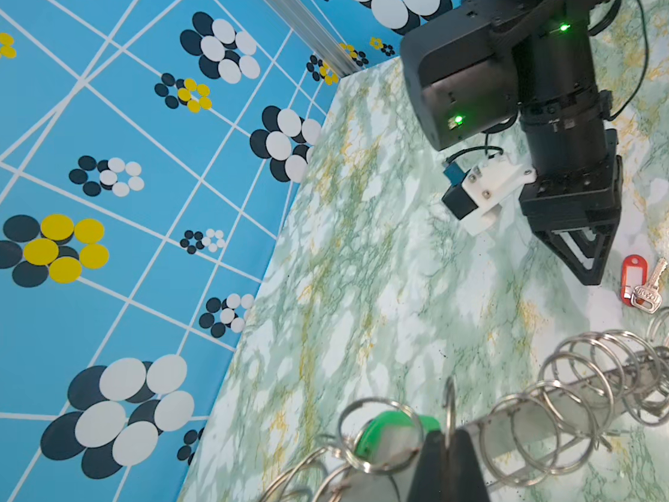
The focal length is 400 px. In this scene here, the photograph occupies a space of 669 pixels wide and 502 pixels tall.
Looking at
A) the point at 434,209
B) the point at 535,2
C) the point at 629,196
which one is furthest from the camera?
the point at 434,209

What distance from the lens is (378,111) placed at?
2.544 ft

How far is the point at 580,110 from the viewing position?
0.227 metres

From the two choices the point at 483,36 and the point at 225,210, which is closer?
the point at 483,36

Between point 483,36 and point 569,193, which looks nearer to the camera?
point 483,36

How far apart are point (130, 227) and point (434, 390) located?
1.715 feet

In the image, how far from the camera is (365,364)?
541 millimetres

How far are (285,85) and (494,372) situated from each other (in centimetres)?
71.1

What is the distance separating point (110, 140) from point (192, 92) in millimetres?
151

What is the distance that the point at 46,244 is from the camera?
2.159 ft

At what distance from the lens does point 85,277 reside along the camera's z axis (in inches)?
26.93

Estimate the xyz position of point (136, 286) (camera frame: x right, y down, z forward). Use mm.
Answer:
(-283, 45, 722)

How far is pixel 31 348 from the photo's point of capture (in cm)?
65.3

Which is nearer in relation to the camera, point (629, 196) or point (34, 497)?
point (629, 196)

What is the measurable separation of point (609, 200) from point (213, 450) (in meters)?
0.665

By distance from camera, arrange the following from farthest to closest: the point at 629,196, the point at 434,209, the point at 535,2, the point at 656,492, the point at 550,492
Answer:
the point at 434,209
the point at 629,196
the point at 550,492
the point at 656,492
the point at 535,2

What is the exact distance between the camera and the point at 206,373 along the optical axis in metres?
0.786

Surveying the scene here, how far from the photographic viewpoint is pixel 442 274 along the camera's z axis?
50.3 cm

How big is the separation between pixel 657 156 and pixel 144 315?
0.743m

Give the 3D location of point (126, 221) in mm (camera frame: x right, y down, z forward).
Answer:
(-296, -48, 713)

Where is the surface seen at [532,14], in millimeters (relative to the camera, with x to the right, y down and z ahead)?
(108, -123, 195)

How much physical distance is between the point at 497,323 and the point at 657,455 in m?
0.181

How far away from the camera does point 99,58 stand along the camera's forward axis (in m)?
0.690
